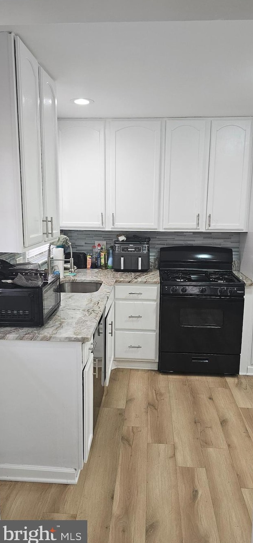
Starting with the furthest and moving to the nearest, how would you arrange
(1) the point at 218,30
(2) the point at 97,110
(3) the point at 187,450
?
(2) the point at 97,110
(3) the point at 187,450
(1) the point at 218,30

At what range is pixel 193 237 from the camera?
3869 millimetres

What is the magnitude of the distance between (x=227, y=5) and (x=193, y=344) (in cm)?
279

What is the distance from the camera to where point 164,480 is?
213 centimetres

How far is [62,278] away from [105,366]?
92 cm

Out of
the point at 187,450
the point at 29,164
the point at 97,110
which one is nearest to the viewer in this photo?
the point at 29,164

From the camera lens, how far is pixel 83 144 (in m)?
3.42

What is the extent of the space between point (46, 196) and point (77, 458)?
5.13 feet

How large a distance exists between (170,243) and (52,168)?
1.81m

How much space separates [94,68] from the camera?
2.13m

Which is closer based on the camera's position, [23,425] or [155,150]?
[23,425]

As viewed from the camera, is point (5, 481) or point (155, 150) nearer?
point (5, 481)

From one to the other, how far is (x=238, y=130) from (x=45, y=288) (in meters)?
2.39

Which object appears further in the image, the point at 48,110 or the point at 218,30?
the point at 48,110

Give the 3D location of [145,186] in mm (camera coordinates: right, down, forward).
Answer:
(177, -805, 3455)

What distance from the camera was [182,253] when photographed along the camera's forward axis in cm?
380

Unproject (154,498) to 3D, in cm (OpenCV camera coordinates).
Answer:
(15, 124, 199)

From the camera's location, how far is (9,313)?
6.66ft

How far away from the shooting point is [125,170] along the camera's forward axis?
11.3 feet

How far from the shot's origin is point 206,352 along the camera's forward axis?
11.1ft

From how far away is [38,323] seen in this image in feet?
6.69

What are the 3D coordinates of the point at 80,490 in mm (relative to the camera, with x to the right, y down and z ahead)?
(-257, 1222, 2037)

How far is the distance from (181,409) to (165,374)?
629mm
